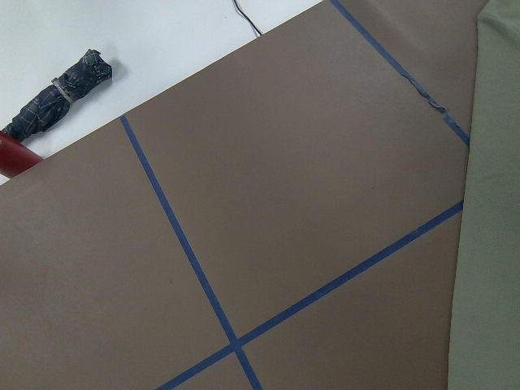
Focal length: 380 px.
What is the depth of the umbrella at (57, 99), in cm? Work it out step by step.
Real size: about 5.6 cm
Endpoints: (47, 88), (67, 111)
Size in pixels = sqrt((67 - 47)^2 + (111 - 88)^2) = 30 px
Depth = focal length * real size / size in pixels = 380 * 5.6 / 30 = 70.9 cm
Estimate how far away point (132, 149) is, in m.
0.592
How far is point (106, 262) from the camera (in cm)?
53.2
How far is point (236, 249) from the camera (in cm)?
51.1
